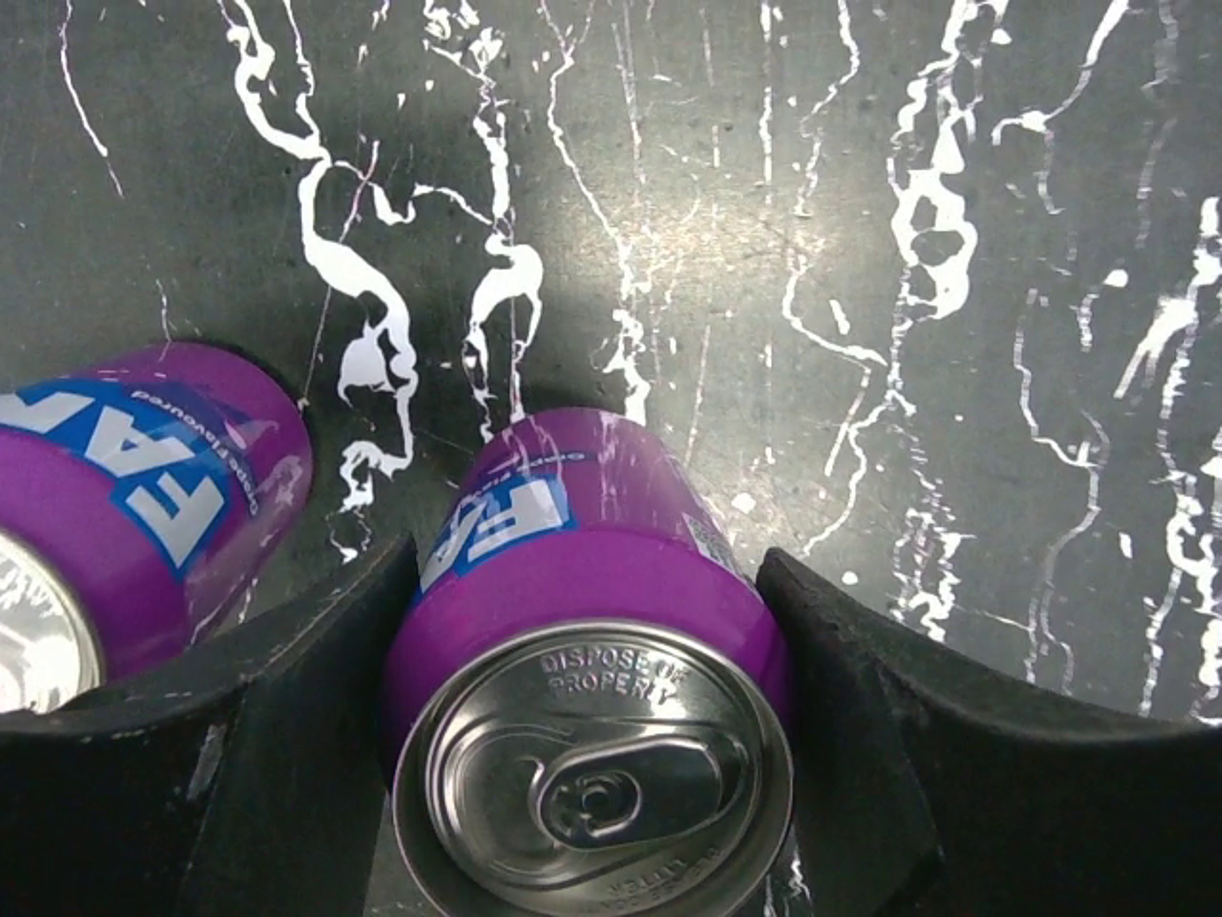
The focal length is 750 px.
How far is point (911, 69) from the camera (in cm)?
20.6
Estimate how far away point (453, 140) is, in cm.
19.9
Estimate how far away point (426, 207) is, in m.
0.203
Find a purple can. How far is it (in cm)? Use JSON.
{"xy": [587, 682], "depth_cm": 9.5}
